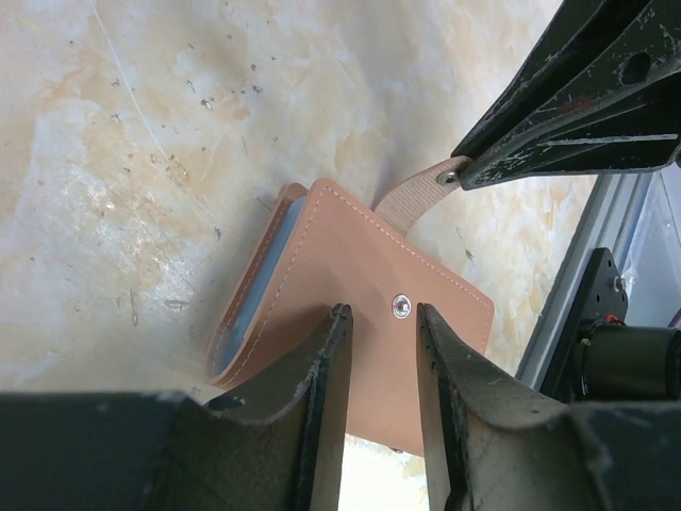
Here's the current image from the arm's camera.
viewer distance to the metal snap at pixel (401, 307) - 7 in.
sensor-to-card holder at pixel (370, 287) distance - 6 in.
pixel (282, 209) observed depth - 6 in.
